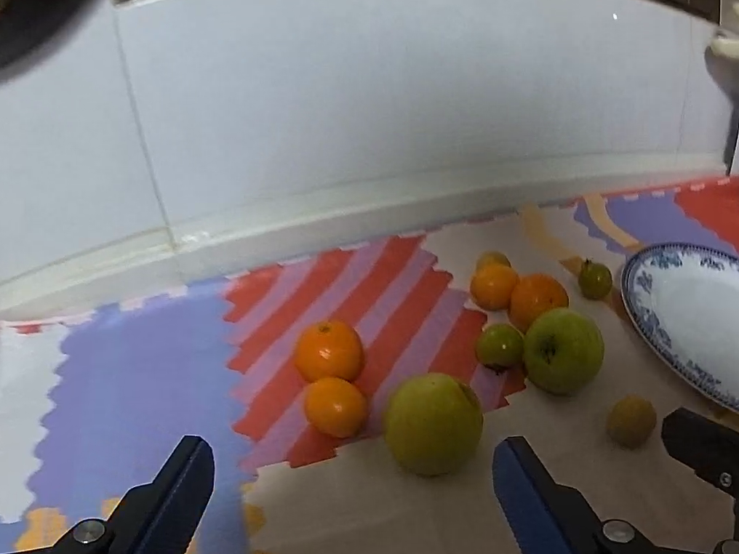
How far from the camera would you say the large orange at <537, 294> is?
approximately 26.9 centimeters
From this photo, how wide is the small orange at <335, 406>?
approximately 3.5 centimeters
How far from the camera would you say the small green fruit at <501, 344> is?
approximately 25.5 centimeters
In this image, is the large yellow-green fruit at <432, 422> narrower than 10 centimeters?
yes
